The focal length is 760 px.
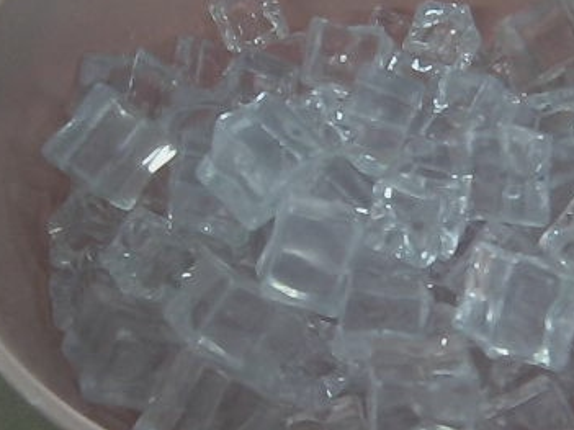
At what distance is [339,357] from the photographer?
7.16 inches

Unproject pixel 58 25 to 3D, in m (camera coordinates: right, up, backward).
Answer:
(-0.064, 0.053, -0.221)

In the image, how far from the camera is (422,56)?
237 mm

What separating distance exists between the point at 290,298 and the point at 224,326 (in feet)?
0.06

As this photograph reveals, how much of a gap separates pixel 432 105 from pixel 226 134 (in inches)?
2.44

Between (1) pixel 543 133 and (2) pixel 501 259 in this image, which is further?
(1) pixel 543 133

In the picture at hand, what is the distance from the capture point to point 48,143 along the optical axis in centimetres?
21.1

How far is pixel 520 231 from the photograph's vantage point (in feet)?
0.63

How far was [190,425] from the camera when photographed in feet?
0.57

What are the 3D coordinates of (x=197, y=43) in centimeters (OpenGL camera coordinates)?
(-2.9, 5.5, -25.0)

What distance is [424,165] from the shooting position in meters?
0.20

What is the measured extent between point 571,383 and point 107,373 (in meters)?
0.11

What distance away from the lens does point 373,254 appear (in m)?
0.19

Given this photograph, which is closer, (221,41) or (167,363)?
(167,363)

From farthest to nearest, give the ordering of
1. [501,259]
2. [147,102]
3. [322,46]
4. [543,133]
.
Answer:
[322,46]
[147,102]
[543,133]
[501,259]

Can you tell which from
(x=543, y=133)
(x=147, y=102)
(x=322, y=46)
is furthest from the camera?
(x=322, y=46)

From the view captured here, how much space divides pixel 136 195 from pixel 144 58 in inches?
1.88

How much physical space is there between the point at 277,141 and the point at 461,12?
3.60 inches

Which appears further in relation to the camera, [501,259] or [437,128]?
[437,128]

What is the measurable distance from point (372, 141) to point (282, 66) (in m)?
0.05

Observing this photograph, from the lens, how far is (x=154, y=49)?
24.8 cm

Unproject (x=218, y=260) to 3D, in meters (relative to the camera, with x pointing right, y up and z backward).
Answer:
(-0.017, -0.012, -0.193)

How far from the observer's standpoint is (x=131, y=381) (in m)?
0.18
